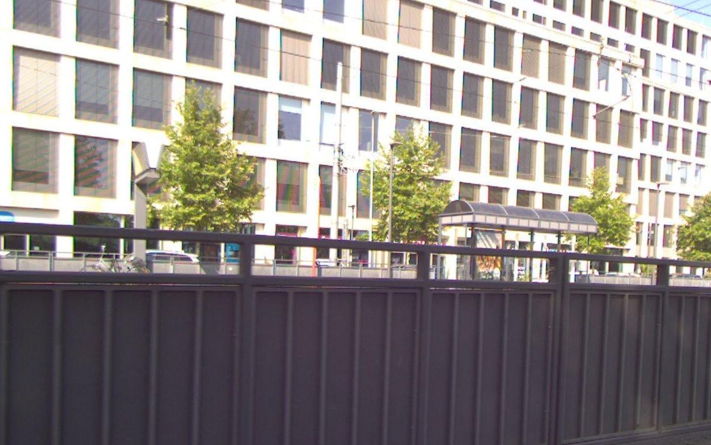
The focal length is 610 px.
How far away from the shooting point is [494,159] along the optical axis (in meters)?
45.5

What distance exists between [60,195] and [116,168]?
3031 millimetres

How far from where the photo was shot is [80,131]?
32586mm

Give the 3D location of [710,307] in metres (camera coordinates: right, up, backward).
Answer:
(12.32, -2.80, -20.66)

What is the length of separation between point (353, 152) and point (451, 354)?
100 feet

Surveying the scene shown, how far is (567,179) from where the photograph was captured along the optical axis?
162 ft

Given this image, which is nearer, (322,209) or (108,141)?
(108,141)

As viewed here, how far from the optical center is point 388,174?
3363 centimetres

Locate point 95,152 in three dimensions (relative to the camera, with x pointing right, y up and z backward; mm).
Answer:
(-13419, 3377, -32868)

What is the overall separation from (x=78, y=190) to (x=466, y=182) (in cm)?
2512

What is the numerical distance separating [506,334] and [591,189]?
41.4m

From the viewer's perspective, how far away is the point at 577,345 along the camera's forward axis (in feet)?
8.95

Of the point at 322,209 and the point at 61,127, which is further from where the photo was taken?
the point at 322,209

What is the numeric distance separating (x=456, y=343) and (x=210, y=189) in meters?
25.7

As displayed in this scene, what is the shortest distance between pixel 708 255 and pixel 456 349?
50.6 m

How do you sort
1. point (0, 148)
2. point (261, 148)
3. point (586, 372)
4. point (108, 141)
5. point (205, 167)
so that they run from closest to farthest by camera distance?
1. point (586, 372)
2. point (205, 167)
3. point (0, 148)
4. point (108, 141)
5. point (261, 148)

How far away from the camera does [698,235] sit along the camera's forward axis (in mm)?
46243

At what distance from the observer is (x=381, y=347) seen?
7.29 feet

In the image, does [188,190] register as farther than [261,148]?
No

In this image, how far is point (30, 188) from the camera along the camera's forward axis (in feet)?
102

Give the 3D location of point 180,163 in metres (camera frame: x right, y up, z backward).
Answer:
(-7.36, 2.33, -26.66)

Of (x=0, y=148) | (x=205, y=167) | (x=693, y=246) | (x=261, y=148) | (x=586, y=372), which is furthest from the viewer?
(x=693, y=246)

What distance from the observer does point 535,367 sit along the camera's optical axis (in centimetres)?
259
